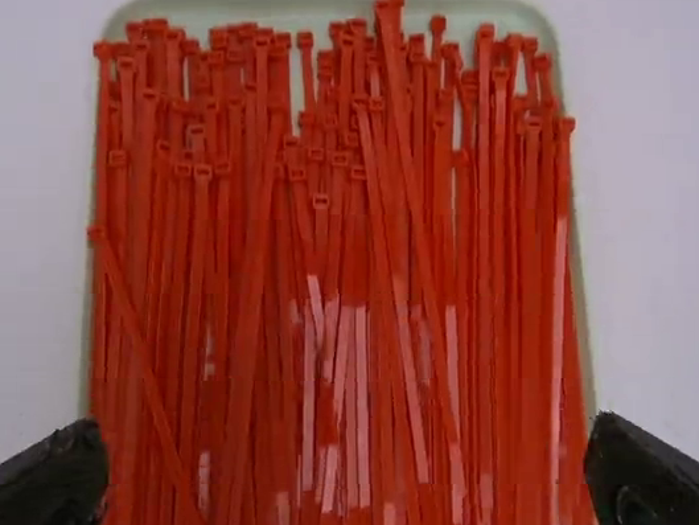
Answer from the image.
Operator: What's the depth of the tray at pixel (307, 3) in this frame?
(1) 56.8 cm
(2) 30.4 cm
Robot: (2)
Operator: Give the depth of pixel (206, 135) relative to the camera.
(1) 16.5 cm
(2) 27.7 cm
(3) 9.8 cm
(4) 46.7 cm
Robot: (2)
Operator: Along the viewing direction, how far away is pixel (124, 143)?
(1) 13.6 cm
(2) 27.7 cm
(3) 19.4 cm
(4) 39.4 cm
Robot: (2)
